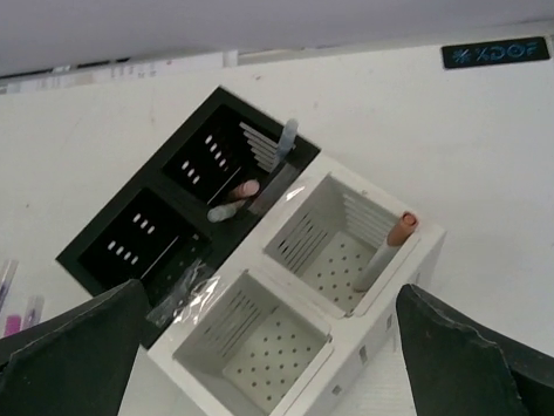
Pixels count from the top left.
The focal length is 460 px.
The point at (38, 52) and the red-tipped pen at pixel (383, 254) sit about 54.8 cm from each other.
Between the red-tipped pen at pixel (383, 254) and the point at (529, 259), the one more in the foreground is the red-tipped pen at pixel (383, 254).
Of the point at (221, 406) and the point at (38, 52), the lower depth value goes to the point at (221, 406).
